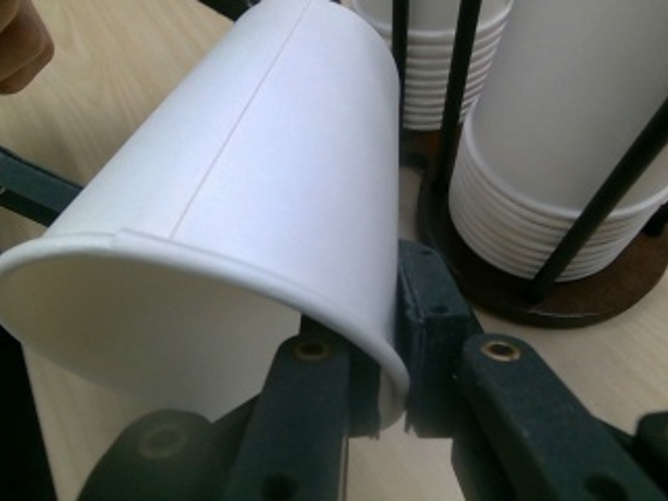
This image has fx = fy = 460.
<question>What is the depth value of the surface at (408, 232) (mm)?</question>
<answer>213 mm</answer>
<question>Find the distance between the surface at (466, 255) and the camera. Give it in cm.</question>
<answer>19.1 cm</answer>
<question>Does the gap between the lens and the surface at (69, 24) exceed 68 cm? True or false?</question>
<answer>false</answer>
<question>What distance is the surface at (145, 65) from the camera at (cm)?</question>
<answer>29.4 cm</answer>
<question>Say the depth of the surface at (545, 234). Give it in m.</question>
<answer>0.155 m</answer>
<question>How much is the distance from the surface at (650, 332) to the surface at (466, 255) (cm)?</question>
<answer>7.9 cm</answer>
